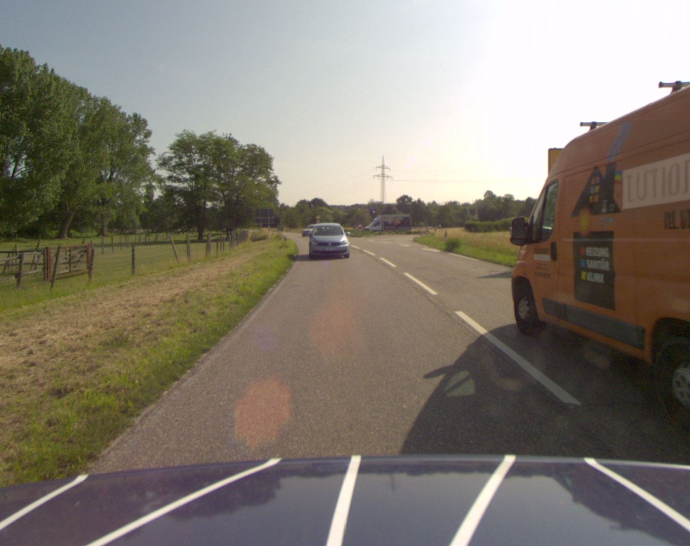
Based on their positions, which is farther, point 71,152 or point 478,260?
point 71,152

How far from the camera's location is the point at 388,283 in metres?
12.5

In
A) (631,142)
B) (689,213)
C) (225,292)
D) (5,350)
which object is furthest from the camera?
(225,292)

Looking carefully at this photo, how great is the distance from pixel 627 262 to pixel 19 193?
92.6 metres

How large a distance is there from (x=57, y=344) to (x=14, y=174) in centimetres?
9169

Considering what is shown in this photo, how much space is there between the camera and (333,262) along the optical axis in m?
19.1

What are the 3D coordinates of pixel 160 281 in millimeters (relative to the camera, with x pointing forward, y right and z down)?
(16501, -6540, 243)

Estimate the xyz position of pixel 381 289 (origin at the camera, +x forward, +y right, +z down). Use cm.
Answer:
(1148, 92, 37)

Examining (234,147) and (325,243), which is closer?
(325,243)

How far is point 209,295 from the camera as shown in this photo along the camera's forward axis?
10.8 metres

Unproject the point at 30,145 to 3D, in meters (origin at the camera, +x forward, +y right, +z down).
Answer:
(77.76, -53.83, -22.01)

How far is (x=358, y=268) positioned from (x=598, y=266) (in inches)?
483

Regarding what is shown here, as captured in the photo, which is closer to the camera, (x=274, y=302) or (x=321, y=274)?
(x=274, y=302)

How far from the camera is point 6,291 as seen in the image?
17209mm

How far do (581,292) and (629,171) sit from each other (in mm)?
1312

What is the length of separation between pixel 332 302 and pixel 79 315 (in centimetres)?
554

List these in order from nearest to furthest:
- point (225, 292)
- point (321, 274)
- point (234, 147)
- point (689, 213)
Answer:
point (689, 213), point (225, 292), point (321, 274), point (234, 147)

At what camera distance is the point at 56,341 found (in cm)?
733

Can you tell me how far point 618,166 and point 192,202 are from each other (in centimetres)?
7018

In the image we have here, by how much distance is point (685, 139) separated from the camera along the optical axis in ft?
9.88

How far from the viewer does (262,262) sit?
19.0m

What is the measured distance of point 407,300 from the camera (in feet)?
32.5

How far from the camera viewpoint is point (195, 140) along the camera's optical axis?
233 ft
